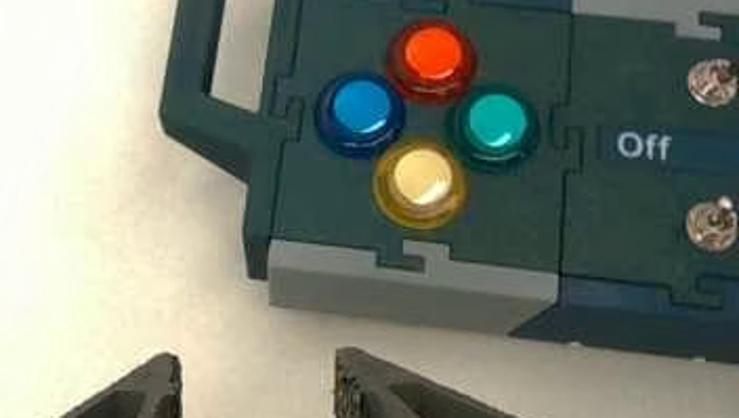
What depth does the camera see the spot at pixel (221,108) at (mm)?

Looks like 335 millimetres.

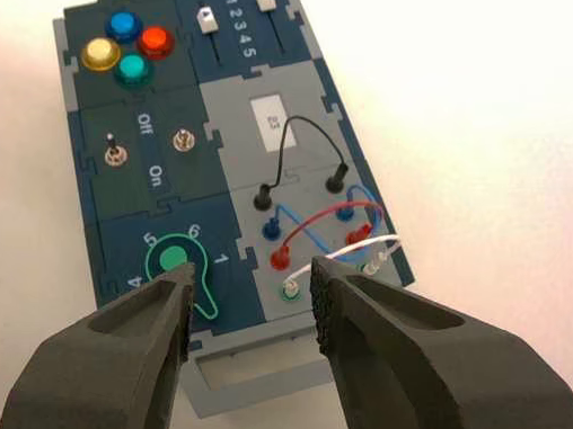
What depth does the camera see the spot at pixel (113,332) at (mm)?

Looks like 87 millimetres.

